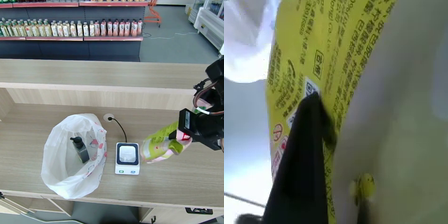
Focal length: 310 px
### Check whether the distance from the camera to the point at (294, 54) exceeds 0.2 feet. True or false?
True

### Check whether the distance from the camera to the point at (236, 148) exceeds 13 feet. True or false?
False

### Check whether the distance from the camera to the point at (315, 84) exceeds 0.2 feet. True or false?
True

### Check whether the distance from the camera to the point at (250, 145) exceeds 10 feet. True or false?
False

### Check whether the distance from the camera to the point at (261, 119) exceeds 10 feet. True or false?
False

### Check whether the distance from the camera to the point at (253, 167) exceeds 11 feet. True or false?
False

